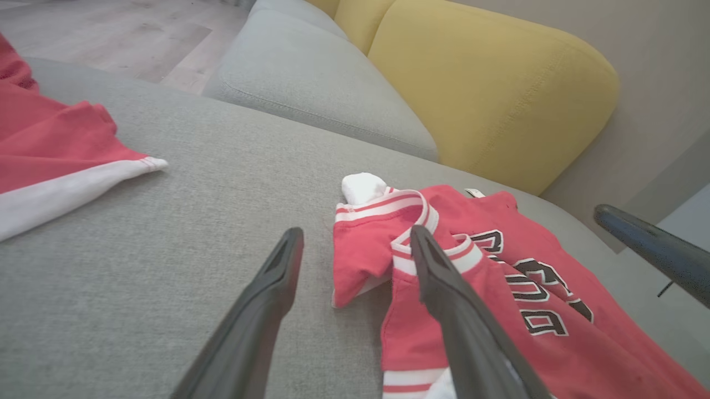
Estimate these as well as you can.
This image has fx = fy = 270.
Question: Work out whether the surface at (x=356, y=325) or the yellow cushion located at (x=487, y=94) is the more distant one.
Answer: the yellow cushion located at (x=487, y=94)

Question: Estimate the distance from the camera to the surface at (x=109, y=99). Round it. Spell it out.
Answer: twenty-seven centimetres

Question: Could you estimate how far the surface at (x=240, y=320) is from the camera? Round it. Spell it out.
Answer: seven centimetres

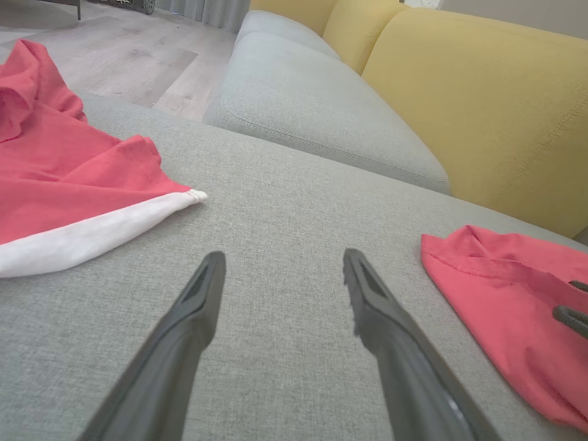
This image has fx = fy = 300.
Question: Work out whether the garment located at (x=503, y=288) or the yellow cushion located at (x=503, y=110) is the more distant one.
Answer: the yellow cushion

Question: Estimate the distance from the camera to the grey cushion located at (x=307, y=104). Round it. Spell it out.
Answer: sixty-five centimetres

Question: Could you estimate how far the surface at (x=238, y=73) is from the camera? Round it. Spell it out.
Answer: seventy-four centimetres

